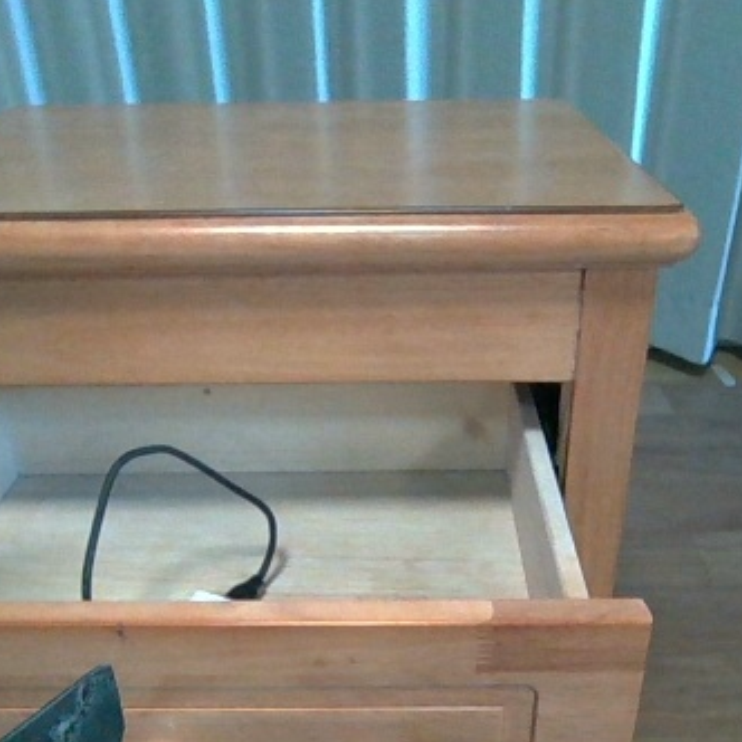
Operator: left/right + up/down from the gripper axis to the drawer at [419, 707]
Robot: 0.1 cm to the left; 16.4 cm down
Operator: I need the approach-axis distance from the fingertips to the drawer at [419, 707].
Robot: 16.8 cm
